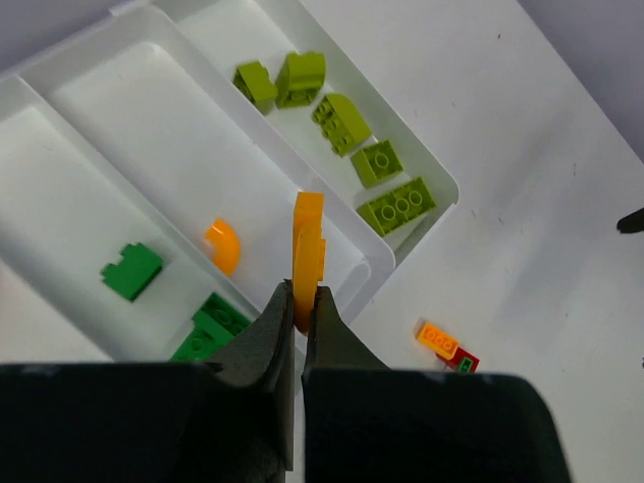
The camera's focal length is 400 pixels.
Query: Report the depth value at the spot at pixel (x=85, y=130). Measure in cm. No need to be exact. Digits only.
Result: 28
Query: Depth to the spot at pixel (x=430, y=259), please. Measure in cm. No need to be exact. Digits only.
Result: 37
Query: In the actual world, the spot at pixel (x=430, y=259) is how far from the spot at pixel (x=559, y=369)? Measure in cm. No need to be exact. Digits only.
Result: 18
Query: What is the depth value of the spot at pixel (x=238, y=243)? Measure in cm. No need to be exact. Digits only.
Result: 30
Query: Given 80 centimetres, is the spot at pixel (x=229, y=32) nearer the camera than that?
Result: yes
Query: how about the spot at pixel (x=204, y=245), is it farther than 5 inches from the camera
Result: yes
